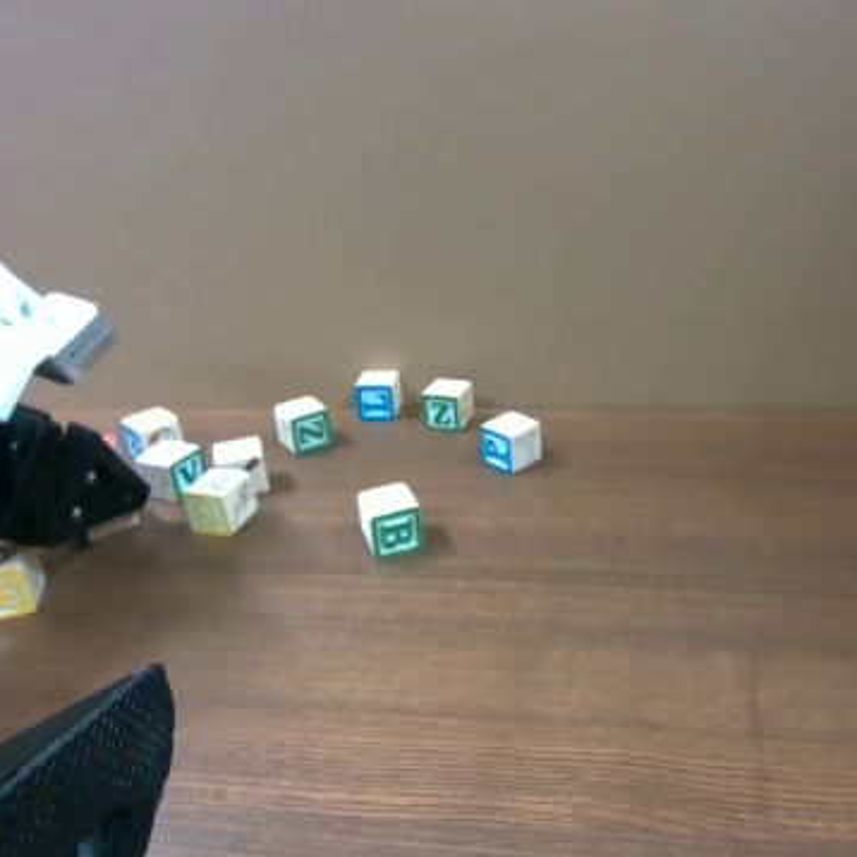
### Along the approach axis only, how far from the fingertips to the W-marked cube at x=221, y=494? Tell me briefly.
Looks like 0.332 m.

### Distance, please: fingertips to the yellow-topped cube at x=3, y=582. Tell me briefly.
0.417 m in a straight line.

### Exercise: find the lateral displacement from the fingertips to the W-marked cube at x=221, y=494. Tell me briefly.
0.196 m left, more or less.

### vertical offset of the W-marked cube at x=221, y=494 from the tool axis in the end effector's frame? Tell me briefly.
It's 0.157 m down in the gripper's frame.

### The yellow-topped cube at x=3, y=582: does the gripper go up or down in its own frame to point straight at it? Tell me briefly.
Move the gripper down.

